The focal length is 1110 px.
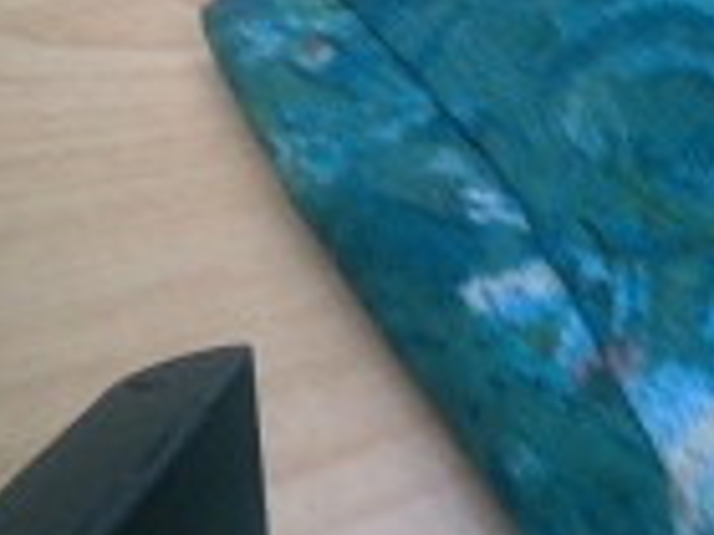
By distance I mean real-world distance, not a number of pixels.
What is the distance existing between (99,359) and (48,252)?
0.023m

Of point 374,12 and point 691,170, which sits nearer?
point 691,170

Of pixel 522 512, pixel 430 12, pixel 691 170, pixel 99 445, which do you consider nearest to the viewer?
pixel 99 445

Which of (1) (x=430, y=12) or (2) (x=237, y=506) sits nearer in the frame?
(2) (x=237, y=506)

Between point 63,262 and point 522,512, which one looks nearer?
point 522,512

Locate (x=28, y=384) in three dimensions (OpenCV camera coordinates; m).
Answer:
(-0.049, 0.018, 0.179)

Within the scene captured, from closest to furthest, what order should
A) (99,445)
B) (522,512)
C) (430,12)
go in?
(99,445), (522,512), (430,12)

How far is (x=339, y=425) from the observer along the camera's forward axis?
173mm

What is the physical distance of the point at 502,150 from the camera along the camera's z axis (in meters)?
0.191

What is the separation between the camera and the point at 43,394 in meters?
0.178

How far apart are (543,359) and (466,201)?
31 mm

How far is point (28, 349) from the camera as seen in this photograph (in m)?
0.183

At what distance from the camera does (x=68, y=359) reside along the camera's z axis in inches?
7.15

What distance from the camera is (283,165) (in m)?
0.197

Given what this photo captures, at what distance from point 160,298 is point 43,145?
39 millimetres

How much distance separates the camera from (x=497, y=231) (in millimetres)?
182

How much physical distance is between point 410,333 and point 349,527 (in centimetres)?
3.3

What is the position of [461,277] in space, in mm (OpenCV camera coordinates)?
(17, 2, 179)

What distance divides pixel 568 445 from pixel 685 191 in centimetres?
5.2

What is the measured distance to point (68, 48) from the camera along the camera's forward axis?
21.8 centimetres

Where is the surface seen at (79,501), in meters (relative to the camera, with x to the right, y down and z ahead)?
(-0.018, 0.016, 0.076)

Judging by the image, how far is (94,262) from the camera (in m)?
0.192

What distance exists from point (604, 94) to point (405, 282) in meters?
0.052
